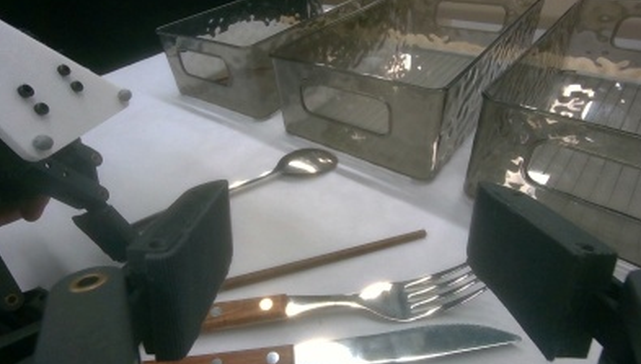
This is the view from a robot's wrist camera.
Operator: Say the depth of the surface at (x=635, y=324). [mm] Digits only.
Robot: 58
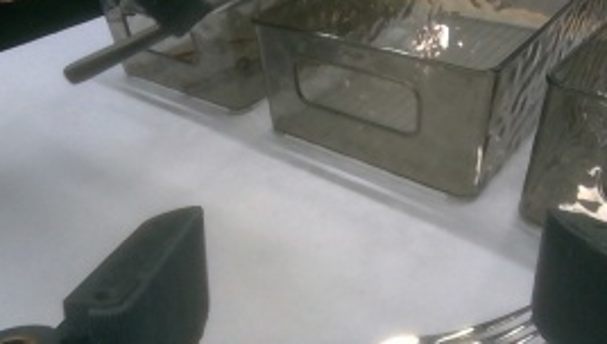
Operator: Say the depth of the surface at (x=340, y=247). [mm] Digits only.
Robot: 247
